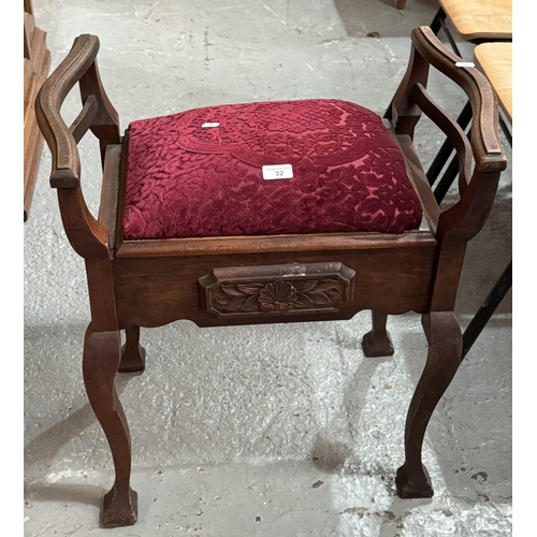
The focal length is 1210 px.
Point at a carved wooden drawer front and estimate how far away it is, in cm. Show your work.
Pixel: (277, 289)
Edges: (200, 293), (353, 285)
Apparent size = √((353 − 200)² + (293 − 285)²) = 153 px
Physical size ≈ 21.4 cm
Depth = focal length × physical size ÷ apparent size = 1210 × 21.4 ÷ 153 = 169.2 cm
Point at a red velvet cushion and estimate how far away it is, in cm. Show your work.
Pixel: (237, 186)
Edges: (128, 175), (405, 171)
Apparent size = √((405 − 128)² + (175 − 171)²) = 277 px
Physical size ≈ 38.5 cm
Depth = focal length × physical size ÷ apparent size = 1210 × 38.5 ÷ 277 = 168.2 cm
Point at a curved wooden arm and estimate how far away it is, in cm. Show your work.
Pixel: (70, 135)
Edges: (74, 41), (83, 256)
Apparent size = √((83 − 74)² + (256 − 41)²) = 215 px
Physical size ≈ 28.6 cm
Depth = focal length × physical size ÷ apparent size = 1210 × 28.6 ÷ 215 = 161.0 cm
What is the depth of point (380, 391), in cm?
211.5
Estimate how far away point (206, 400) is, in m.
2.09
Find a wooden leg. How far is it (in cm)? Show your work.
Pixel: (111, 423)
Edges: (91, 327), (124, 524)
Apparent size = √((124 − 91)² + (524 − 327)²) = 200 px
Physical size ≈ 29.1 cm
Depth = focal length × physical size ÷ apparent size = 1210 × 29.1 ÷ 200 = 176.1 cm
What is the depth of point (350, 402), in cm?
209.4
